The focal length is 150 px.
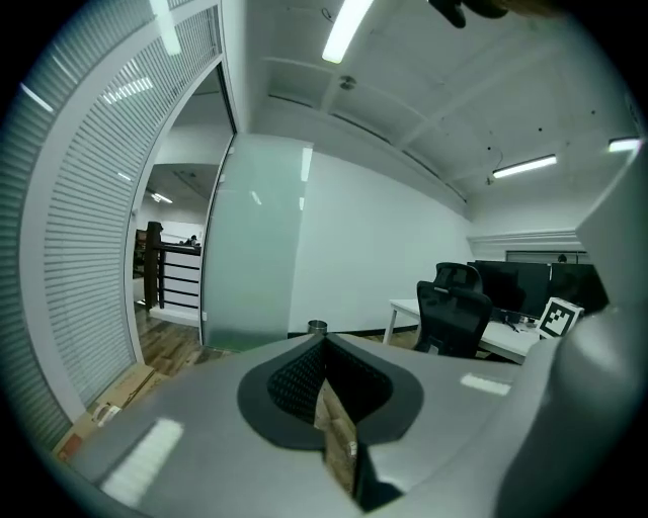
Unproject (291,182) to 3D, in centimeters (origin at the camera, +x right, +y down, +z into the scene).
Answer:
(-34.3, -81.5, 150.4)

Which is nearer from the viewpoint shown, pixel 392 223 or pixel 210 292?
pixel 210 292

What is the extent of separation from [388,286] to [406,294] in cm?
43.9

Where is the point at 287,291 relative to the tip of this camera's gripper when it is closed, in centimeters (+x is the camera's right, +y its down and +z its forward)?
(-38.4, 28.9, 142.2)

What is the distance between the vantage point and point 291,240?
60.83 inches

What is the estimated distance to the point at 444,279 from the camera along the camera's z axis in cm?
71.5

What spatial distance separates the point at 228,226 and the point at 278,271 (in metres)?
0.68

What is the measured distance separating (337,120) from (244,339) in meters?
3.45

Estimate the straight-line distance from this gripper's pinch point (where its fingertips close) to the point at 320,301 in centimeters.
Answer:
184.8

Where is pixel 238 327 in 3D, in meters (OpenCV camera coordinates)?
(-0.864, 0.699, 1.359)

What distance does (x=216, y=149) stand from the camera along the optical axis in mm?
1539

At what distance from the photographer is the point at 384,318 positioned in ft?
7.14

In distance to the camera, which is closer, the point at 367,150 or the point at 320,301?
the point at 320,301

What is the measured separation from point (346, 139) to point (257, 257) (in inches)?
91.14

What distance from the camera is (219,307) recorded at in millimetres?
1312

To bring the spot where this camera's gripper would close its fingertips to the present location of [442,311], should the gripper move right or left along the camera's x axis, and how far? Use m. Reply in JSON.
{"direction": "right", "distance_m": 0.682}

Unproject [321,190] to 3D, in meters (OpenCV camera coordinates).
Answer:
(-0.025, -0.884, 1.868)

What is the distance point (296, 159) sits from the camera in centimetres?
148.7

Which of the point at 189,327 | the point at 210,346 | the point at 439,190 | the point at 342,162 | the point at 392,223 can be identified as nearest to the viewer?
the point at 210,346

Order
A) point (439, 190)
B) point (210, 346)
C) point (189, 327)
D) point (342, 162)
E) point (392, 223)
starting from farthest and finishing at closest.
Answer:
point (439, 190)
point (392, 223)
point (342, 162)
point (189, 327)
point (210, 346)

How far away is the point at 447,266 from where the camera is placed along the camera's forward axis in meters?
0.73

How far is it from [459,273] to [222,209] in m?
1.94

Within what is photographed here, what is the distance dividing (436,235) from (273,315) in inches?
121.30

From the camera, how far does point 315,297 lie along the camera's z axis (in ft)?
6.13

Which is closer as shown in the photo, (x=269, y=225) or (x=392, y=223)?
(x=269, y=225)

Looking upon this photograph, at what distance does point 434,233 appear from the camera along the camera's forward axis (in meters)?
2.51

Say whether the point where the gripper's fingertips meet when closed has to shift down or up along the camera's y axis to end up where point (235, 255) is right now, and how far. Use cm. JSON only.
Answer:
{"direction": "up", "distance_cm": 8.7}
